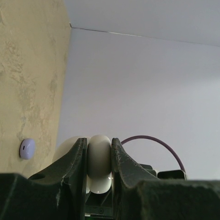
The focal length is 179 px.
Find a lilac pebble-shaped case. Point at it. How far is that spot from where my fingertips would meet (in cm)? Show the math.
Where the fingertips would meet: pixel (99, 141), depth ≈ 14.8 cm
Lilac pebble-shaped case: pixel (27, 149), depth ≈ 40.1 cm
Forward = object depth - fingertip depth = 40.1 - 14.8 = 25.3 cm
Right of the fingertips ≈ -17.7 cm
Down from the fingertips ≈ 6.0 cm
Distance = √(forward² + right² + down²) = √(25.3² + (-17.7)² + 6.0²) = 31.5 cm
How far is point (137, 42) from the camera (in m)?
0.842
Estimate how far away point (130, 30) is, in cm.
80.5
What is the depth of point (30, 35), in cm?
38.9
